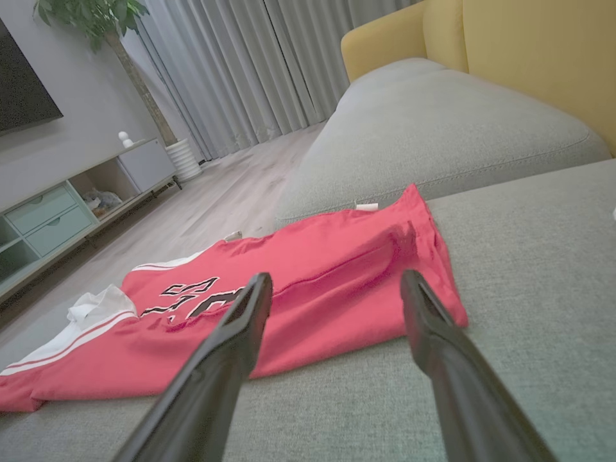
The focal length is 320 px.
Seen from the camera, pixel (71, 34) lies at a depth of 272 cm.
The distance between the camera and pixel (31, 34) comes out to 241 cm.
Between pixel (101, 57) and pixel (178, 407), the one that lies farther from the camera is pixel (101, 57).
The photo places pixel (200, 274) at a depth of 37 cm.
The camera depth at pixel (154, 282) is 41 cm.
